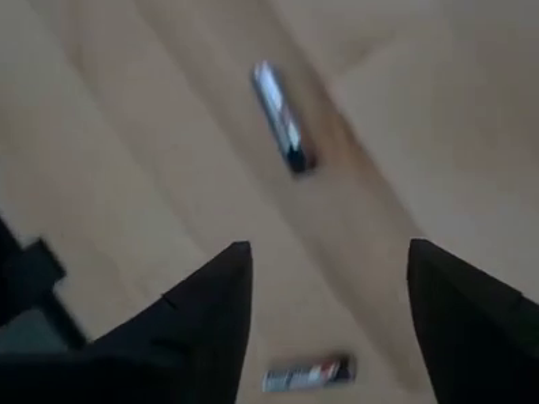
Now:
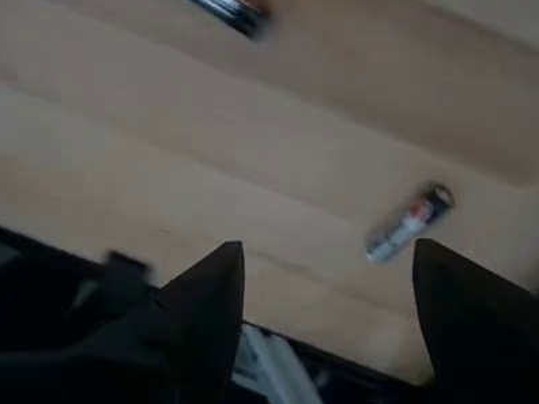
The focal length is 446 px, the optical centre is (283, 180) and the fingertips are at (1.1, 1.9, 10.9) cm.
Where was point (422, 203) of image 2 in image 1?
[335, 363]
